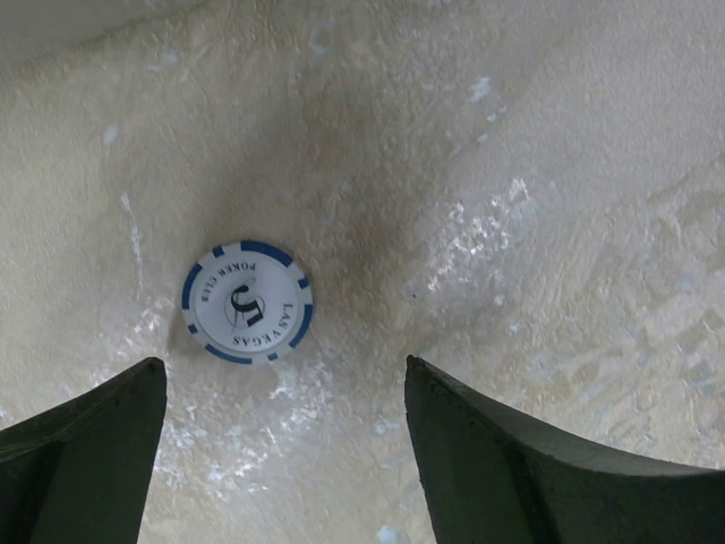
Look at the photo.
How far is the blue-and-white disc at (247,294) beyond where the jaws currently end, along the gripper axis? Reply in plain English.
Moving straight along its axis, the tool tip reaches the level of the blue-and-white disc at (247,294) after 0.015 meters.
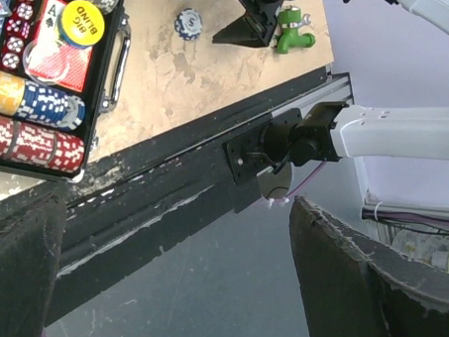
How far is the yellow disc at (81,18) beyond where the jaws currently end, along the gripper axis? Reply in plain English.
Moving straight along its axis, the tool tip reaches the level of the yellow disc at (81,18) after 0.323 meters.
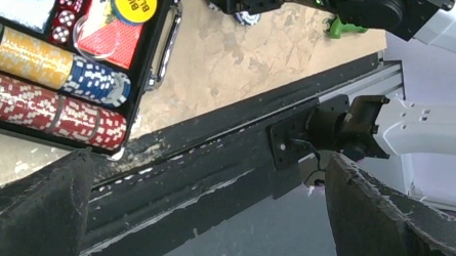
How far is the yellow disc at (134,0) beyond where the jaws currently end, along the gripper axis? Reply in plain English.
Moving straight along its axis, the tool tip reaches the level of the yellow disc at (134,0) after 0.310 meters.
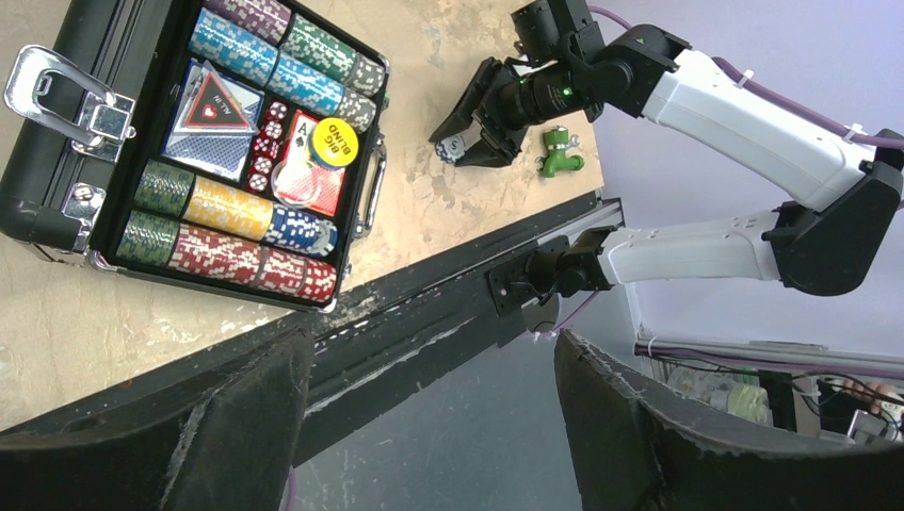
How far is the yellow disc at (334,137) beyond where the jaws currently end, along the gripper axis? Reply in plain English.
Moving straight along its axis, the tool tip reaches the level of the yellow disc at (334,137) after 0.326 meters.
